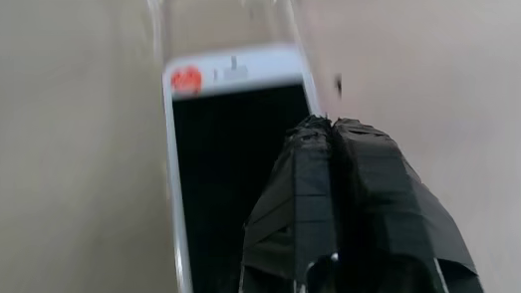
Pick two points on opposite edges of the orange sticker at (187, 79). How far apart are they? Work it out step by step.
Physical span: about 1.1 cm
Edges: (171, 79), (201, 79)
Apparent span = 201 - 171 = 30 px
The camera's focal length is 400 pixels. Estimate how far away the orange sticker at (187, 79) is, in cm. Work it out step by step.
Distance from the camera = focal length * physical span / apparent span = 400 * 1.1 / 30 = 14.7 cm
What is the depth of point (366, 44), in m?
0.171
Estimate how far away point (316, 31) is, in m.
0.171
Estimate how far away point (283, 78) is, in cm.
15.3
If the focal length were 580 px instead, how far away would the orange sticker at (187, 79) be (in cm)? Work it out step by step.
Distance from the camera = focal length * physical span / apparent span = 580 * 1.1 / 30 = 21.3 cm
